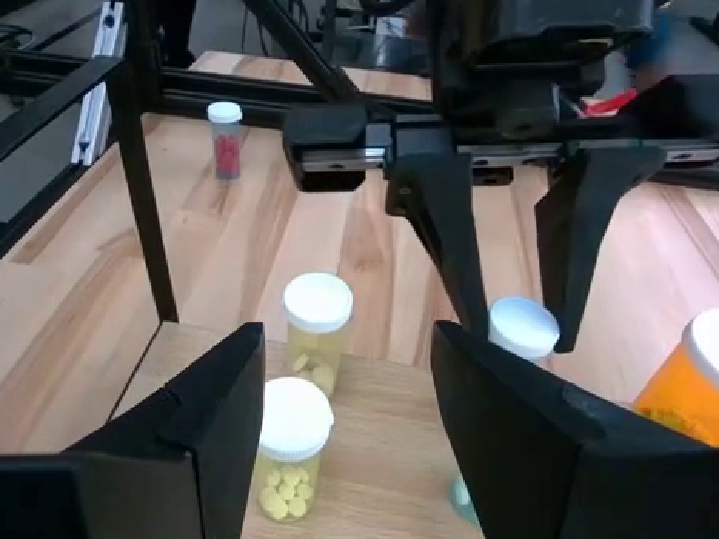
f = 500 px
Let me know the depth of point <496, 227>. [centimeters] 42.0
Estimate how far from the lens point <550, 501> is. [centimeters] 6.9
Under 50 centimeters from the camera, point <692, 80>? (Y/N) Y
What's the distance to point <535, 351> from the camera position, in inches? 7.4
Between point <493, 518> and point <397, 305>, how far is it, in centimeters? 25.8
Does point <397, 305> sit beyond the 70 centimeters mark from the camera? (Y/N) N
